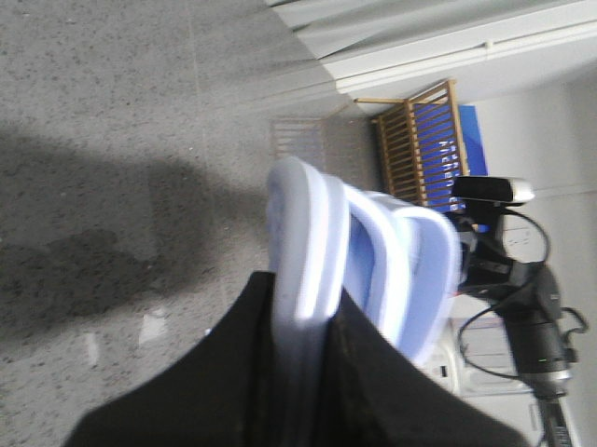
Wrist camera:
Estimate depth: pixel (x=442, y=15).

34.9 inches

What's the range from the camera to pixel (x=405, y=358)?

3.1 inches

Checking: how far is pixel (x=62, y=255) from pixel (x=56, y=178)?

1.9 inches

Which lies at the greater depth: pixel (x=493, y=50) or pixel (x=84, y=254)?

pixel (x=493, y=50)

